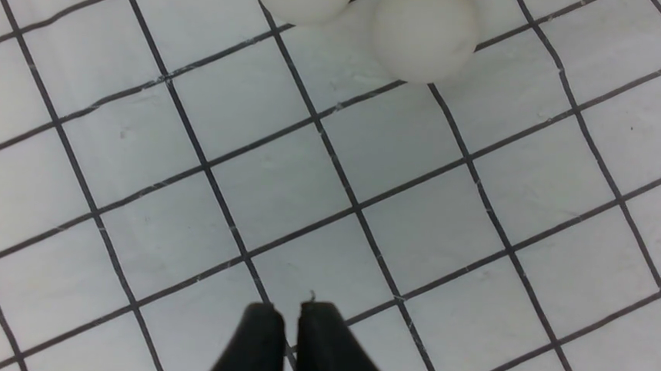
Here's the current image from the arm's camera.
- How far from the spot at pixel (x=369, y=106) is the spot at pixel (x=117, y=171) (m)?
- 0.102 meters
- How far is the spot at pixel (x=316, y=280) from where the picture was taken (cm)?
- 26.8 centimeters
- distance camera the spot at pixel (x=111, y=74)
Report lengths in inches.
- 10.6 inches
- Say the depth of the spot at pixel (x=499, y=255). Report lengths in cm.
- 27.5 centimeters
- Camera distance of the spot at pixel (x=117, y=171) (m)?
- 0.265 meters
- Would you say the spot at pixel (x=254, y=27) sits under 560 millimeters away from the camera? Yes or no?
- yes
